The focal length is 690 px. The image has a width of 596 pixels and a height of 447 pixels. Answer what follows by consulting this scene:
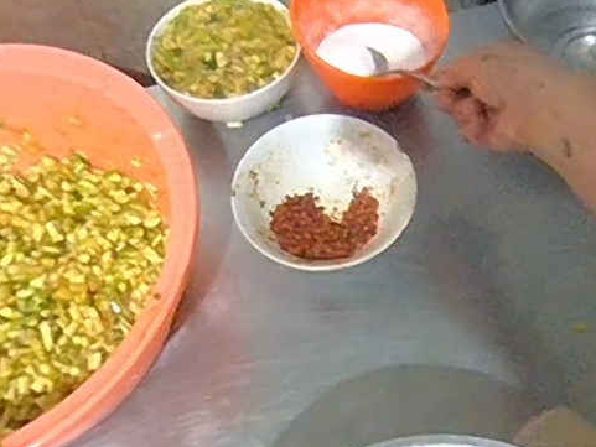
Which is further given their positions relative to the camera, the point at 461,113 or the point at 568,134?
the point at 461,113

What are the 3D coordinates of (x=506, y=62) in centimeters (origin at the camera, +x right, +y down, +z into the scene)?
(14.1, -10.9, 46.1)

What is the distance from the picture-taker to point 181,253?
46.1 cm

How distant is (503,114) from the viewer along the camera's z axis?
0.47 metres

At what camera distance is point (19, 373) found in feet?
1.71

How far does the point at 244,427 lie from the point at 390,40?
1.239ft

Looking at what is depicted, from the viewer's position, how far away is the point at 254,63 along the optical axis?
60.6 centimetres

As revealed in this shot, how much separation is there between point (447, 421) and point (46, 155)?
1.341 ft

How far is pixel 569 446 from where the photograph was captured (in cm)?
45.3

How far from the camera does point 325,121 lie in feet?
1.94

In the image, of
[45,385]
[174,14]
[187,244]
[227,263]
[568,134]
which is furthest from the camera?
[174,14]

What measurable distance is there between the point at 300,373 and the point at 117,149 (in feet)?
0.79

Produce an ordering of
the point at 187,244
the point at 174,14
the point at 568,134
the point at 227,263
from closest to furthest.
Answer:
the point at 568,134 → the point at 187,244 → the point at 227,263 → the point at 174,14

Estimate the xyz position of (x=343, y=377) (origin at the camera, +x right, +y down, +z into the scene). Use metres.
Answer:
(0.036, 0.119, 0.533)

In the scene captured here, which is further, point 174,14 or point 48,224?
point 174,14

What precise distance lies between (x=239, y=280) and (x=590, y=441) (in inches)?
11.57

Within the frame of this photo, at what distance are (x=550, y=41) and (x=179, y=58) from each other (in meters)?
0.38

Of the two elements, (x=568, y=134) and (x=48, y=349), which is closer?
(x=568, y=134)

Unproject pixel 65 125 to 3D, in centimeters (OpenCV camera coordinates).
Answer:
(-19.5, -8.2, 60.2)

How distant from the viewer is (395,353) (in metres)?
0.54

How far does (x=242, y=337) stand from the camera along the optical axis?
21.91 inches

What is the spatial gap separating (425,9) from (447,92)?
0.15 meters

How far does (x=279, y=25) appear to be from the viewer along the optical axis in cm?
63.7
